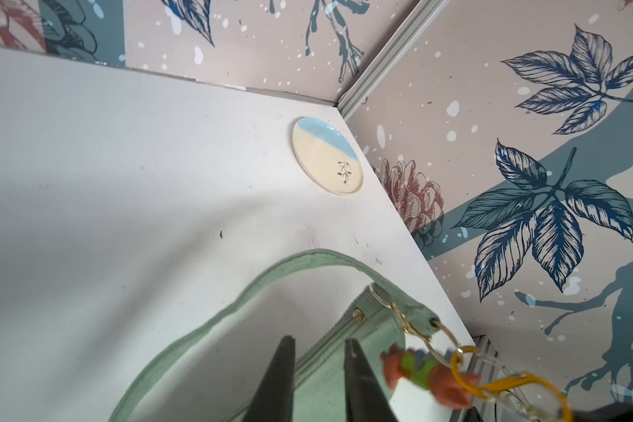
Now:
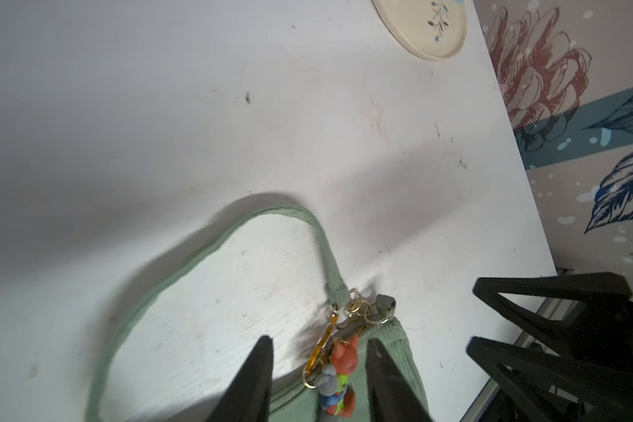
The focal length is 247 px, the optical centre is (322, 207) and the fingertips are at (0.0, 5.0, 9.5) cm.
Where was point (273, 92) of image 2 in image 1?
[238, 228]
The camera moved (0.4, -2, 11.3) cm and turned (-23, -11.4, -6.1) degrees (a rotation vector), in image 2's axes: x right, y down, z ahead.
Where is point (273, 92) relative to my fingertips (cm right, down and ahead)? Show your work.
In image 1: (238, 228)
Lens distortion: small, but non-square pixels can throw off triangulation
Depth ~ 24.7 cm
Right of the camera ~ -4.9 cm
Down from the camera ~ -10.8 cm
From the fingertips = (right, down, depth) - fingertips = (-4.9, -10.8, 24.7) - (0.0, 5.0, 9.5) = (-4.9, -15.8, 15.2) cm
Between the fingers? no
